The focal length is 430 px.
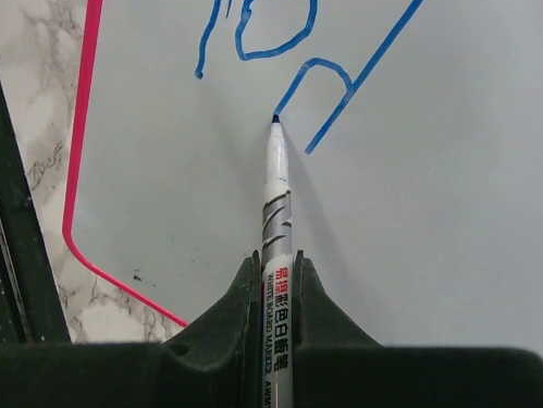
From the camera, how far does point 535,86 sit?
0.12 meters

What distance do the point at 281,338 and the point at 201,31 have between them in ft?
0.37

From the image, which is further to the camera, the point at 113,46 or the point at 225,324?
the point at 113,46

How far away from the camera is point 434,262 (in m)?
0.18

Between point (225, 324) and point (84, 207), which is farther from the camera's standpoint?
point (84, 207)

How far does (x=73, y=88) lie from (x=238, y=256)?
0.688 feet

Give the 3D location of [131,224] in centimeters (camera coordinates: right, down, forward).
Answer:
(-7.7, 1.1, 23.9)

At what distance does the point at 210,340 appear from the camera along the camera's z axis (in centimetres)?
8.3

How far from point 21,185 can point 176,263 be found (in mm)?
170

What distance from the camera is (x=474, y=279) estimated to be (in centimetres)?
17.4

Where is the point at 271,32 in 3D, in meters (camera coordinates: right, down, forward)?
(0.000, -0.059, 0.148)

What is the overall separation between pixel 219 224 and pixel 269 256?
0.09 m

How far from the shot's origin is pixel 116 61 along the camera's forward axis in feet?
0.58

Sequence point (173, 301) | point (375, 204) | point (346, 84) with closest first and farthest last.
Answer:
point (346, 84) → point (375, 204) → point (173, 301)

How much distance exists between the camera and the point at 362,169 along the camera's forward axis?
165mm

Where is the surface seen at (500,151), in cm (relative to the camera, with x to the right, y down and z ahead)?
(7.8, -1.8, 14.0)

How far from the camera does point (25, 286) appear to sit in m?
0.33

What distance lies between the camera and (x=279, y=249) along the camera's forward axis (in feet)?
0.43

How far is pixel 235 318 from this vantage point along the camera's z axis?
97 mm

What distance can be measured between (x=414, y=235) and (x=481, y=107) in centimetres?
6.0

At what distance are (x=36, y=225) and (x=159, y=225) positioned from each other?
0.515ft

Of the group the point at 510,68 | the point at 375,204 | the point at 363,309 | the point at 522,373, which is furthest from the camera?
the point at 363,309

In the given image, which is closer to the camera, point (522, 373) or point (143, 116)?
point (522, 373)
